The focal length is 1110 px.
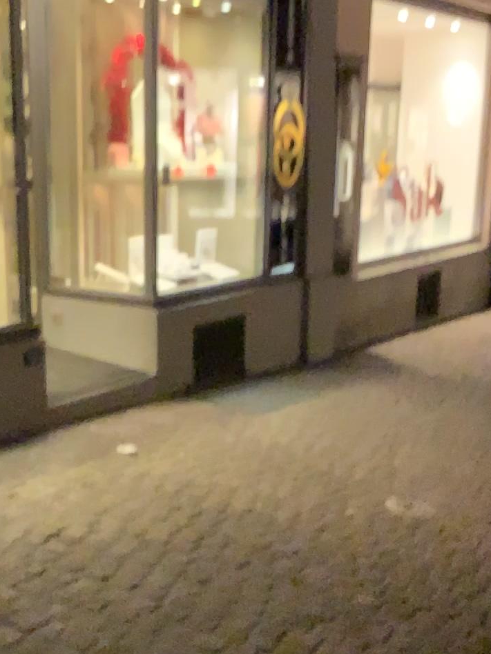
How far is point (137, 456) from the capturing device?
4.95 metres

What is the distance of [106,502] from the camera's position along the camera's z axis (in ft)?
14.2

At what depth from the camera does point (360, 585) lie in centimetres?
374

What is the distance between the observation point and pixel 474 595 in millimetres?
3751

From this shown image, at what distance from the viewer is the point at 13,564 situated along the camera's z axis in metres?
3.63
